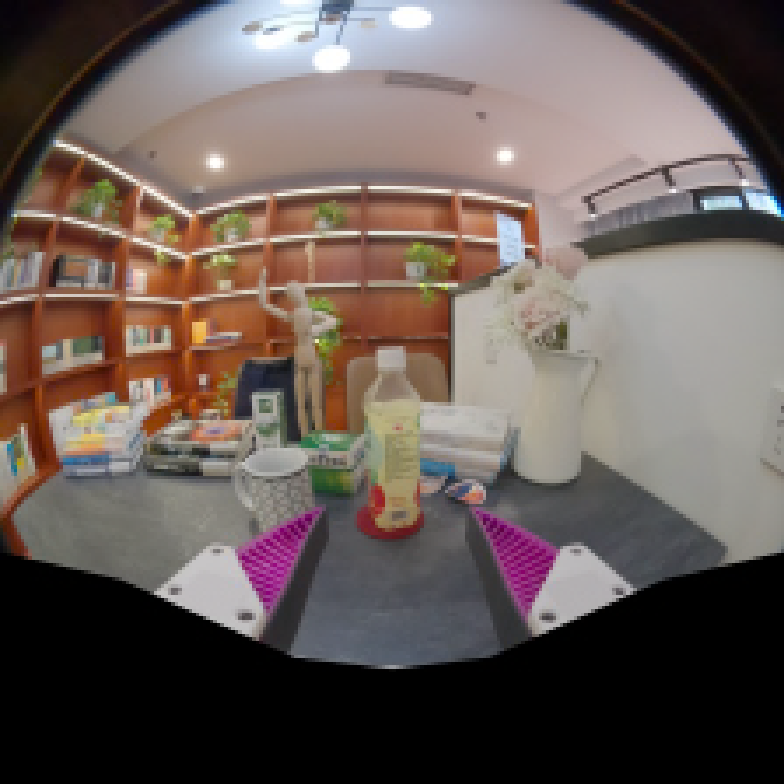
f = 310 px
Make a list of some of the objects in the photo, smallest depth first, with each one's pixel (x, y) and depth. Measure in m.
- white patterned mug: [274, 488], 0.301 m
- plastic drink bottle: [390, 404], 0.303 m
- red round coaster: [365, 523], 0.357 m
- book stack: [456, 442], 0.473 m
- book stack: [187, 446], 0.486 m
- wooden mannequin figure: [306, 323], 0.492 m
- green white box: [267, 407], 0.519 m
- beige chair: [425, 372], 1.204 m
- book stack: [138, 337], 1.613 m
- book stack: [155, 390], 1.880 m
- green potted plant: [232, 225], 2.010 m
- green potted plant: [222, 264], 2.119 m
- green potted plant: [327, 215], 2.154 m
- green potted plant: [330, 341], 2.308 m

